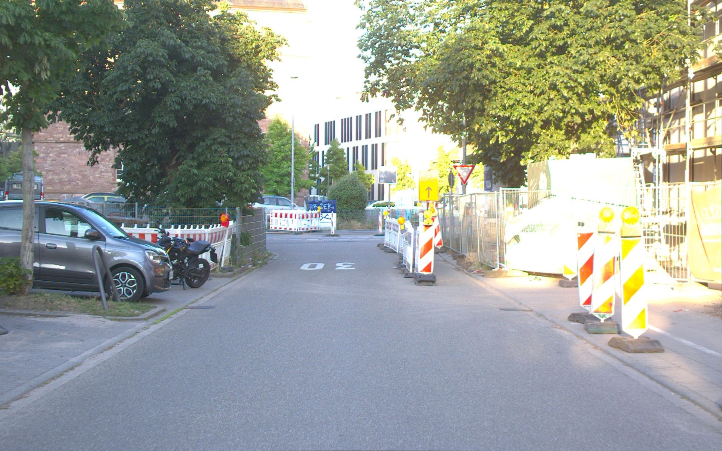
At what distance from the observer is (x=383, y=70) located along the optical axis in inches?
1314

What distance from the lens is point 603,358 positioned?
1407 centimetres

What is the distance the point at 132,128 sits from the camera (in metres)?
32.6

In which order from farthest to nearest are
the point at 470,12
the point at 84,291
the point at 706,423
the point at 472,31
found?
the point at 470,12 > the point at 472,31 > the point at 84,291 > the point at 706,423

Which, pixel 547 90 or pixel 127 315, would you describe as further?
pixel 547 90

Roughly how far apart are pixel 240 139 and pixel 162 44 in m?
3.28

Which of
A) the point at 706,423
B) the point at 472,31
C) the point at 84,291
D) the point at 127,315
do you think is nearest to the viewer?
the point at 706,423

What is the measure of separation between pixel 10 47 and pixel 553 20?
18.4m

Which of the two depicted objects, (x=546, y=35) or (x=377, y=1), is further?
(x=377, y=1)

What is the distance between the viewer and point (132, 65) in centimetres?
3167

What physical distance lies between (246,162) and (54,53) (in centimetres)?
1508

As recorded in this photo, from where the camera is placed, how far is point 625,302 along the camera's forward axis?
16411 mm

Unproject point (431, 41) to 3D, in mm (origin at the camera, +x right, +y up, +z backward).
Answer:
(1803, 4447, -32068)

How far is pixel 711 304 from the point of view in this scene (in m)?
21.3

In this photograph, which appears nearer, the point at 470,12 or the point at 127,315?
the point at 127,315

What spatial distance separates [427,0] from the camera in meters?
33.6

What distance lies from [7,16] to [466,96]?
66.7ft

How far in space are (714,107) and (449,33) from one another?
352 inches

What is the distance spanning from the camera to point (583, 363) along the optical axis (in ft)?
44.2

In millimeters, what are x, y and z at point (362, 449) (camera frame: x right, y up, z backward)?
(25, -1456, -8271)

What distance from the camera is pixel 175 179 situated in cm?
3325

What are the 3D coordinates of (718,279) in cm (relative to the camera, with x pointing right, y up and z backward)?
(653, -106, -2343)

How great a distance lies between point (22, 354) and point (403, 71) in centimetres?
2119
